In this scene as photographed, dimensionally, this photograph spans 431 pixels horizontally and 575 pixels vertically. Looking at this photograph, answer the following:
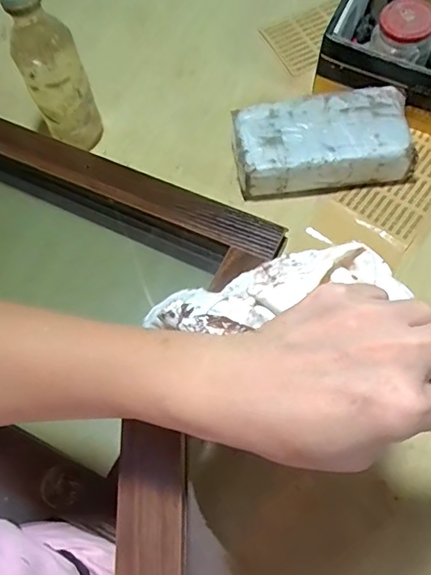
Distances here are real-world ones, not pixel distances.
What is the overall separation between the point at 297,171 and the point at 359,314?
0.398 meters

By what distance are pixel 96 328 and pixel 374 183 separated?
47.7cm

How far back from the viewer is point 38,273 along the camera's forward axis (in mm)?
611

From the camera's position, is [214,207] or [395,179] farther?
[395,179]

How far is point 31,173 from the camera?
59.7 centimetres

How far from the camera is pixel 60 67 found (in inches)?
21.90

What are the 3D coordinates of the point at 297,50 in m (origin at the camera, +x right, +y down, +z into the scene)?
(0.118, -0.341, 0.731)

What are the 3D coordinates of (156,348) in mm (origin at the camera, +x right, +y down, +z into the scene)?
(-30, 32, 250)

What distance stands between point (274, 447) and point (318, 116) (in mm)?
481

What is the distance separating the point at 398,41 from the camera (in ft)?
2.006

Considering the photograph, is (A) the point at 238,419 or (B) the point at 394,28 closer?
(A) the point at 238,419

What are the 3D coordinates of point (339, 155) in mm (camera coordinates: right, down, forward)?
(145, -154, 588)

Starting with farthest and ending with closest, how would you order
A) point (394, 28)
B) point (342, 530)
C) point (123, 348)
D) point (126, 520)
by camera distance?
point (394, 28), point (342, 530), point (126, 520), point (123, 348)

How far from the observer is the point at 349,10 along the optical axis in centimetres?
64.3

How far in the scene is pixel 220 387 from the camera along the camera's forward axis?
8.98 inches

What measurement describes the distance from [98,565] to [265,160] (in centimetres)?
45.1

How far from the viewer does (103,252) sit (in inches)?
23.99

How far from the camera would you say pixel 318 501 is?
0.489 meters

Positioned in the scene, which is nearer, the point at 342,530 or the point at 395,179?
the point at 342,530

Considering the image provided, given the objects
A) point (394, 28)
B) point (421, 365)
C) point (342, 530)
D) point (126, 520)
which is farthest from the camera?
point (394, 28)

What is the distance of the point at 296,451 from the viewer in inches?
8.69

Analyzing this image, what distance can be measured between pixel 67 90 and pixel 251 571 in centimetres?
58.0

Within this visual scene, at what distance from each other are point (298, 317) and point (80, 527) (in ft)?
0.953
